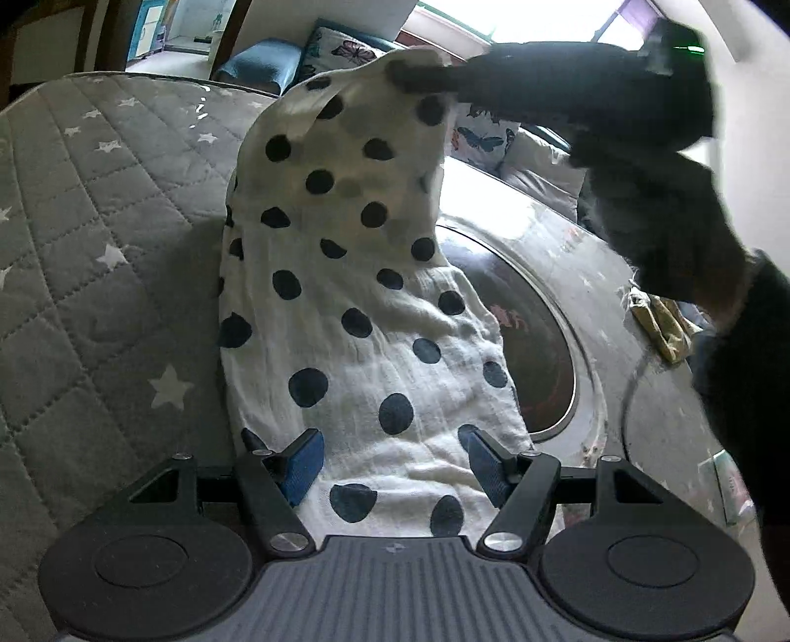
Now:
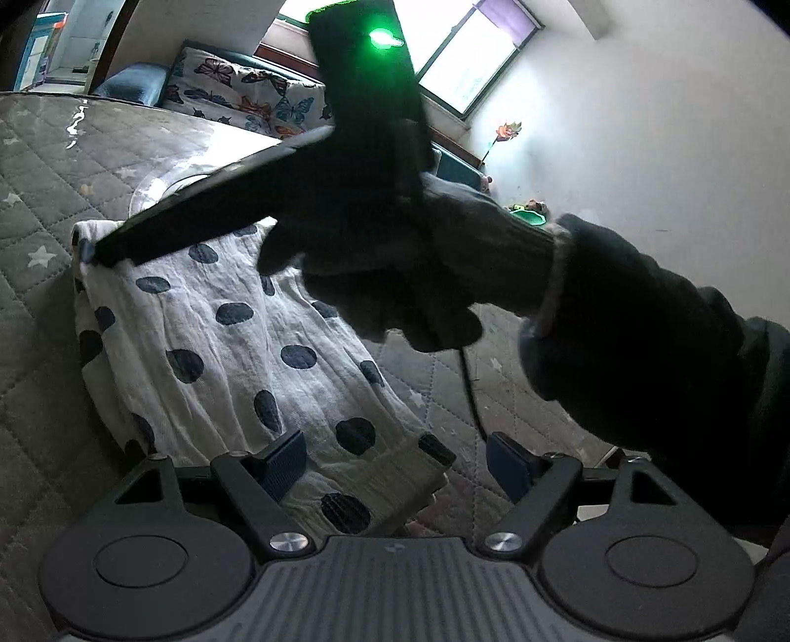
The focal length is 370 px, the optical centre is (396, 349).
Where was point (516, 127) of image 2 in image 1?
hidden
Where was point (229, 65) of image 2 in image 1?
[370, 50]
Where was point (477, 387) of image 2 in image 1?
hidden
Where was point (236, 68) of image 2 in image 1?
[377, 53]
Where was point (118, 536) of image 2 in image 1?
on the gripper
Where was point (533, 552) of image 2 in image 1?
on the gripper
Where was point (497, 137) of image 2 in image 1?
hidden
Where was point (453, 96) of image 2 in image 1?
hidden
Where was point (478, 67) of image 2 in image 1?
hidden
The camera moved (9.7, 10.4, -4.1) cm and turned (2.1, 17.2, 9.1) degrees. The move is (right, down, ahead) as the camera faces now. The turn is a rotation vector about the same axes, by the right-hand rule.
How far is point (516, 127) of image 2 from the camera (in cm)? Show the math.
In image 1: hidden, so can't triangulate
Estimated depth ≈ 235.9 cm
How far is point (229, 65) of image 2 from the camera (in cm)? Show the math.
In image 1: (370, 50)
Lens distortion: too large to triangulate
Estimated depth ≈ 124.6 cm
